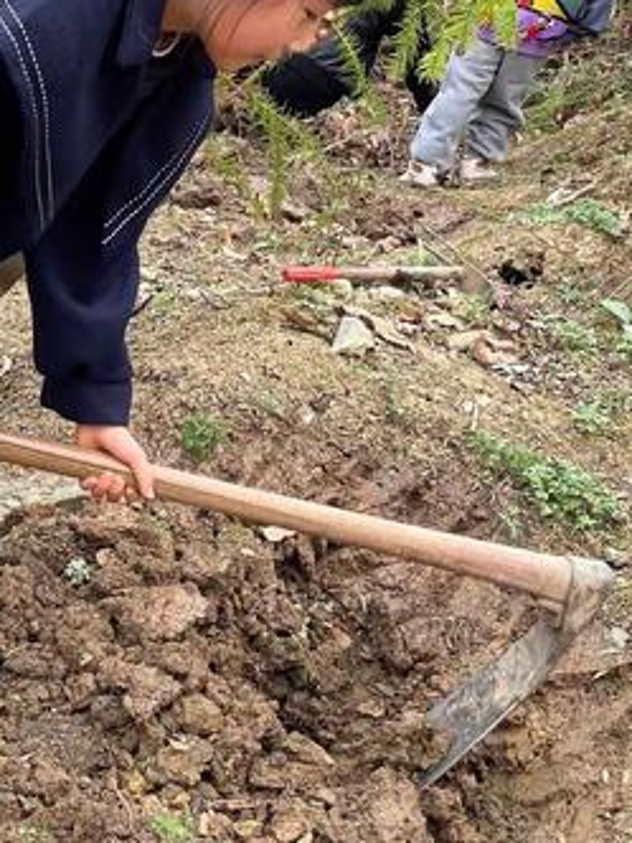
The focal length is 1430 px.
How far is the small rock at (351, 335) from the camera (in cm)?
372.7
